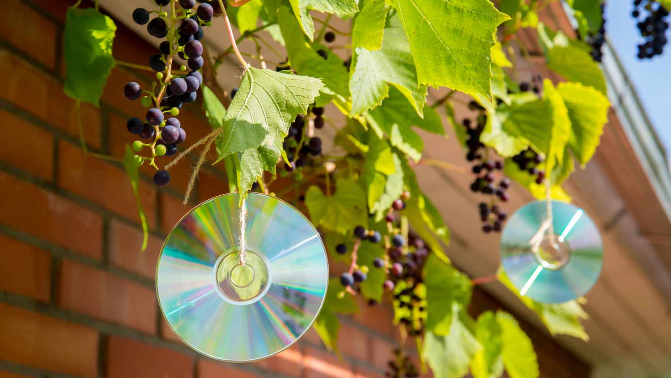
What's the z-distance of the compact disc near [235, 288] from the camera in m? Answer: The camera's distance to the compact disc near [235, 288] comes out to 0.778 metres.
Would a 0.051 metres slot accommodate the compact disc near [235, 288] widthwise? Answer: no
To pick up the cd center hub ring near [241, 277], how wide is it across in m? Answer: The real-world width of the cd center hub ring near [241, 277] is close to 0.041 metres.
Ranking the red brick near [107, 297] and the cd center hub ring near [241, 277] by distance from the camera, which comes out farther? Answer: Of the pair the red brick near [107, 297] and the cd center hub ring near [241, 277], the one farther out is the red brick.
